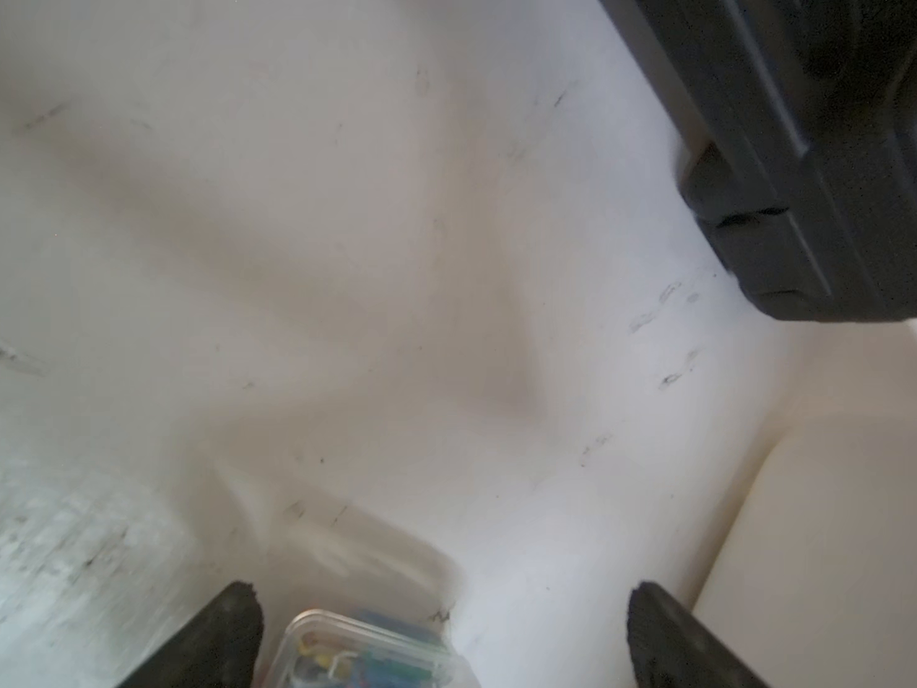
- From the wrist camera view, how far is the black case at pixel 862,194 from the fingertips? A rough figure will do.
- About 14 cm
